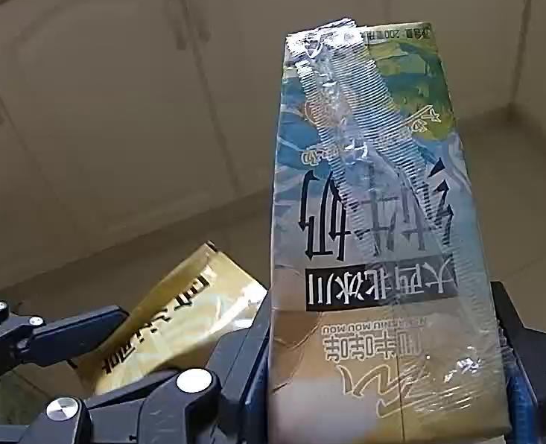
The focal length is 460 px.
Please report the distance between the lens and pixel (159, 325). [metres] Approx. 0.237 m
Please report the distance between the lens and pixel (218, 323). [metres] Approx. 0.230 m
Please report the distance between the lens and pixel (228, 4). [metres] Approx. 0.780 m
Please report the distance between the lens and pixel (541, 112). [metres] Approx. 1.082 m
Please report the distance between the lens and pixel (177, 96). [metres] Approx. 0.892 m
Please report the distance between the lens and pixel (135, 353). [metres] Approx. 0.224 m
